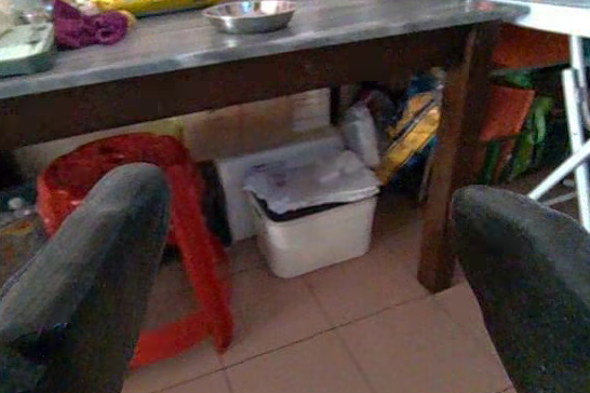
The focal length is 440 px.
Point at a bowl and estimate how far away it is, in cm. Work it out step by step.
Pixel: (225, 18)
Opposite edges: (209, 19), (292, 15)
Span in the image = √((292 - 209)² + (19 - 15)²) = 83 px
Physical span ≈ 12.8 cm
Depth = focal length × physical span / span in the image = 440 × 12.8 / 83 = 67.9 cm
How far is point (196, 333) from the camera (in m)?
0.950
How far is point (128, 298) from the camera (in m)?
0.077
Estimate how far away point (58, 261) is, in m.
0.064
